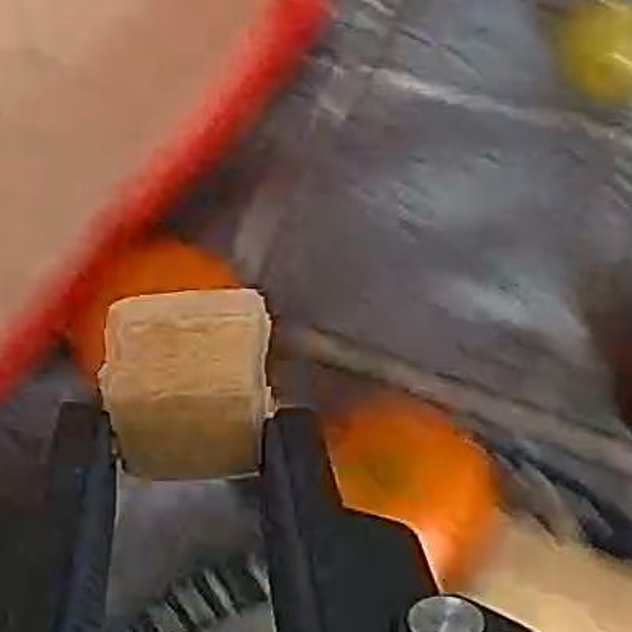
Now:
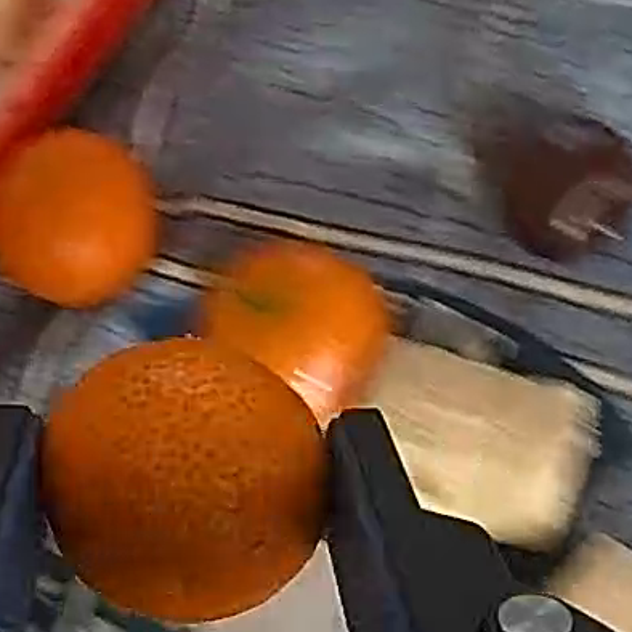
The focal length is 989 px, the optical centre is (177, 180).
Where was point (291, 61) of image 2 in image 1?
[408, 194]
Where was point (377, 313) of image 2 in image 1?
[480, 482]
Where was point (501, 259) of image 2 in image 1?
[603, 431]
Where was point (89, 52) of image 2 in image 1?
[195, 150]
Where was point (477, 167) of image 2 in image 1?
[589, 337]
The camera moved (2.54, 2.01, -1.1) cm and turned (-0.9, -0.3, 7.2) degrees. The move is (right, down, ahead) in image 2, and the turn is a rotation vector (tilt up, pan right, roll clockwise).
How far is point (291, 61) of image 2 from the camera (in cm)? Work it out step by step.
Match in image 1: (408, 194)
Lens distortion: small
Without the rotation = (408, 194) rotated by (0.9, 0.3, -7.2) degrees = (412, 149)
Disparity in x = 412 - 291 = 121 px
Pixels from centre = 412 - 177 = 235 px
Depth = (focal length * move right - pixels from centre * move ahead) / disparity = (989 * 2.54 - 235 * (-1.1)) / 121 = (2512.06 - (-258.5)) / 121 = 2770.56 / 121 = 22.9 cm
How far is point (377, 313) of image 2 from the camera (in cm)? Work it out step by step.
Match in image 1: (480, 482)
Lens distortion: too large to triangulate
Depth ~ 17.0 cm
